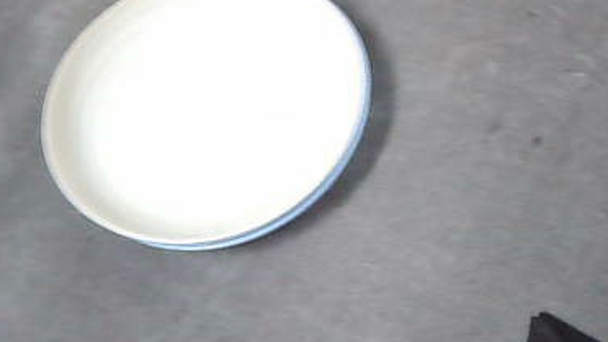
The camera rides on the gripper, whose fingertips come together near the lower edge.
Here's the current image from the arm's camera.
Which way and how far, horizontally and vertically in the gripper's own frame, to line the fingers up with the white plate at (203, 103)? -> left: 3.5cm, down: 6.6cm
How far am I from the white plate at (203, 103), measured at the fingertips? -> 36.7cm
